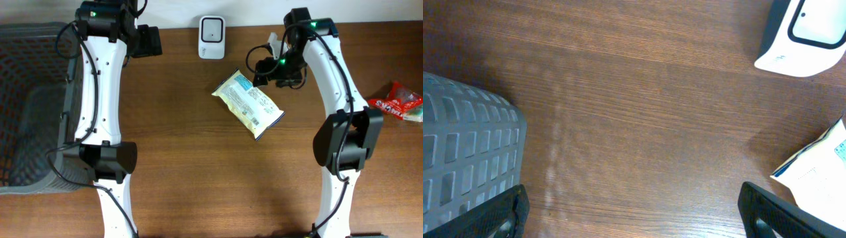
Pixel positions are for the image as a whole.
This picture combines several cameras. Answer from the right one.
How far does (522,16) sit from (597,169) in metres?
0.29

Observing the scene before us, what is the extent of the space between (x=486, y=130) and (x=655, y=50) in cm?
25.7

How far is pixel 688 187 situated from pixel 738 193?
8.0 centimetres

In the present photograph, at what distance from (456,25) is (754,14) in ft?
1.62

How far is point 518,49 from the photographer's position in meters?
0.36

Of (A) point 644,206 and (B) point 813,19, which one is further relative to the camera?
(A) point 644,206

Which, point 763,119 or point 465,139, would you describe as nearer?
point 465,139

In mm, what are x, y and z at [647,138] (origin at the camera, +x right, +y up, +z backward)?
(19, -32, -348)

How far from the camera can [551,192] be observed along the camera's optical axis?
355 mm

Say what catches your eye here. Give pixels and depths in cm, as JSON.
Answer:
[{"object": "scanner", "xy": [803, 35], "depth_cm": 27.3}, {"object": "packet", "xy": [819, 175], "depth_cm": 30.1}, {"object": "grey basket", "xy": [463, 152], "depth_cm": 19.5}]

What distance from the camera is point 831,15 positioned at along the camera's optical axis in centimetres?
26.6

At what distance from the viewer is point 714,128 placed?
0.34 meters

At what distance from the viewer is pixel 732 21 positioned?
0.34m

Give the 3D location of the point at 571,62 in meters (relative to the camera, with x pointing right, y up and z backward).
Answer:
(-0.105, 0.093, -0.354)

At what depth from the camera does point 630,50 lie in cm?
34.9

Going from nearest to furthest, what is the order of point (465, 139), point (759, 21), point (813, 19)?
point (465, 139), point (813, 19), point (759, 21)

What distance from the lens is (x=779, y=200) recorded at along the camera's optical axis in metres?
0.08

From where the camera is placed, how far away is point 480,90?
0.820ft
